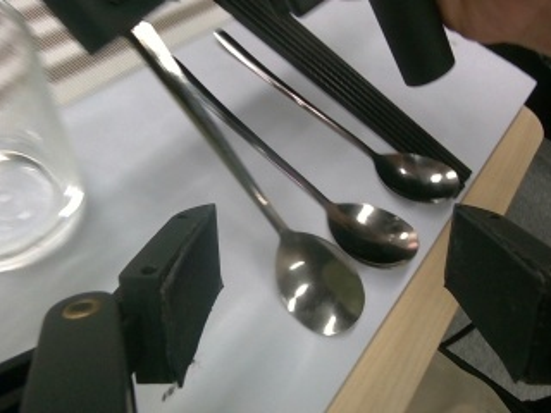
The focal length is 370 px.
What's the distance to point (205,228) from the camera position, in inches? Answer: 3.6 inches
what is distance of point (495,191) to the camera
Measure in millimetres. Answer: 269 millimetres
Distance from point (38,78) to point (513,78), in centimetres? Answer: 35.6 centimetres
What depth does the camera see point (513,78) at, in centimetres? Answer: 31.3 centimetres
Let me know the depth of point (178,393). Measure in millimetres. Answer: 152 millimetres
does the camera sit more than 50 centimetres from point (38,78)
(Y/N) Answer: N
